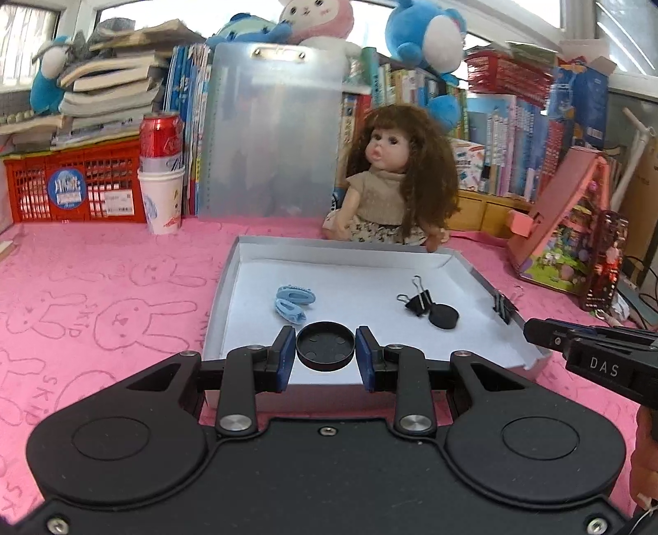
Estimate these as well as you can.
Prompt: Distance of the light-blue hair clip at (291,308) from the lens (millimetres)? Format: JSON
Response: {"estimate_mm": 288}

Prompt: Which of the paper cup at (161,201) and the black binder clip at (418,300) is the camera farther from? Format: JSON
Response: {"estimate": "paper cup"}

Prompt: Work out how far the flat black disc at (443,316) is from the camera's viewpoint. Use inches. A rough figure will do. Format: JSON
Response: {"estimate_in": 12}

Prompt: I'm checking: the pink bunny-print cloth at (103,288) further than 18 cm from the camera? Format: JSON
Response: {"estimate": true}

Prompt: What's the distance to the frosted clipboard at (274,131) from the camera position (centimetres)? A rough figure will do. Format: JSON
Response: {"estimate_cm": 47}

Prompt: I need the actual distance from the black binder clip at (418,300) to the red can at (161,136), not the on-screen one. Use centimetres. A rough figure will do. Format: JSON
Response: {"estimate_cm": 39}

